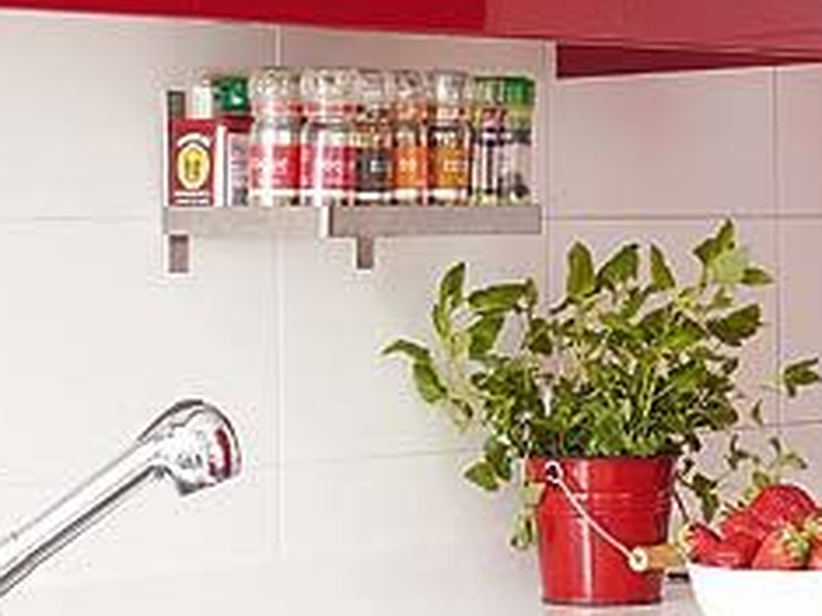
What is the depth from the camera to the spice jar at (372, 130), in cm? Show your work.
Edge pixels: (373, 71), (373, 204)
Real size across the view ≈ 11.9 cm
Size in pixels = 204 - 71 = 133 px
Focal length ≈ 3410 px
Depth = focal length · real size / size in pixels = 3410 · 11.9 / 133 = 305.1 cm
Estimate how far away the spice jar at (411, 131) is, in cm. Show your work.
Edge pixels: (409, 73), (408, 206)
Real size across the view ≈ 12.0 cm
Size in pixels = √((409 - 408)² + (206 - 73)²) = 133 px
Depth = focal length · real size / size in pixels = 3410 · 12.0 / 133 = 307.7 cm
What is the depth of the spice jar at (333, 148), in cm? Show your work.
Edge pixels: (330, 71), (330, 207)
Real size across the view ≈ 11.9 cm
Size in pixels = 207 - 71 = 136 px
Depth = focal length · real size / size in pixels = 3410 · 11.9 / 136 = 298.4 cm
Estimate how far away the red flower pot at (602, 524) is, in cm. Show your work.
Edge pixels: (601, 458), (601, 608)
Real size across the view ≈ 13.9 cm
Size in pixels = 608 - 458 = 150 px
Depth = focal length · real size / size in pixels = 3410 · 13.9 / 150 = 316.0 cm
